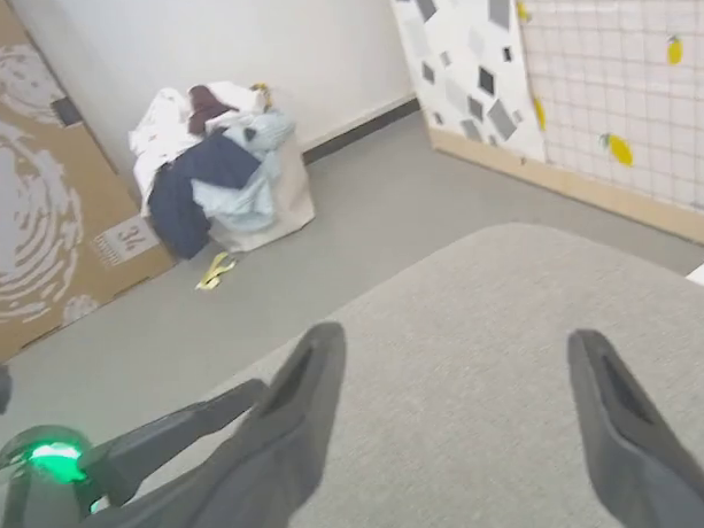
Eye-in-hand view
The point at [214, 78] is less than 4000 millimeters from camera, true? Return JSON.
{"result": true}
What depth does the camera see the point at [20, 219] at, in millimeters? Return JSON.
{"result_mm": 1657}
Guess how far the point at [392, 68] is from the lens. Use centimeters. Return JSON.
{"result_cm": 211.5}
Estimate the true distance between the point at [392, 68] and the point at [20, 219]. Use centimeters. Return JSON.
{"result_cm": 128.3}
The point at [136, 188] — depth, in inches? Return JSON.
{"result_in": 73.8}
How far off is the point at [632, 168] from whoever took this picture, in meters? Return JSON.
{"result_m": 1.073}
